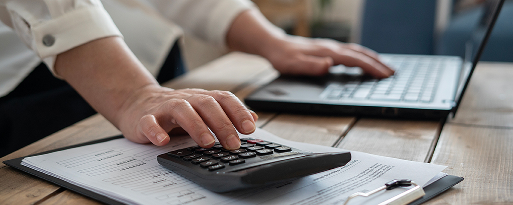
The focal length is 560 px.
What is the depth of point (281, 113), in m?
0.66
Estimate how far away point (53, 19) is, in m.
0.56
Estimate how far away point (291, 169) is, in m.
0.42
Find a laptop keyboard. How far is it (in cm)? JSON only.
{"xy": [397, 85], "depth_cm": 69.4}
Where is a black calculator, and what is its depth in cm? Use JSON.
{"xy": [248, 164], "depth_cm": 41.9}
